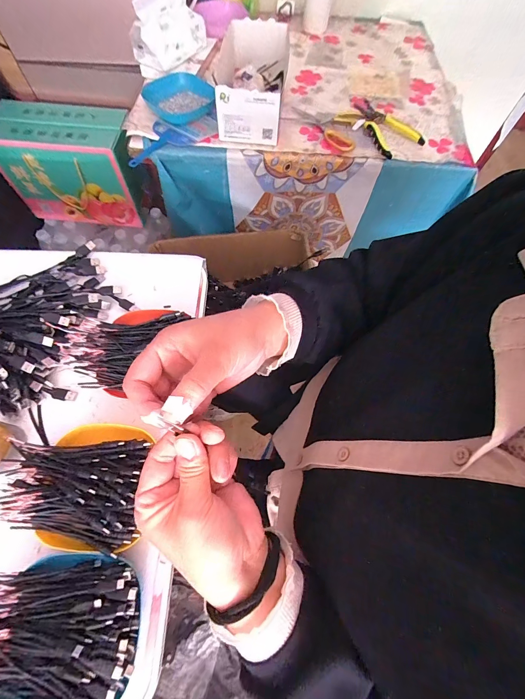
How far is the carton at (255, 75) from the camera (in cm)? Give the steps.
Edges: (257, 18), (239, 145)
Real span across the line of sight ≈ 26.0 cm
Apparent span = √((257 − 239)² + (145 − 18)²) = 128 px
Focal length ≈ 310 px
Distance = focal length × real span ÷ apparent span = 310 × 26.0 ÷ 128 = 63.0 cm
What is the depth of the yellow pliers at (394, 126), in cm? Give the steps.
Edges: (352, 100), (423, 145)
Real span across the line of sight ≈ 17.8 cm
Apparent span = √((423 − 352)² + (145 − 100)²) = 84 px
Distance = focal length × real span ÷ apparent span = 310 × 17.8 ÷ 84 = 65.7 cm
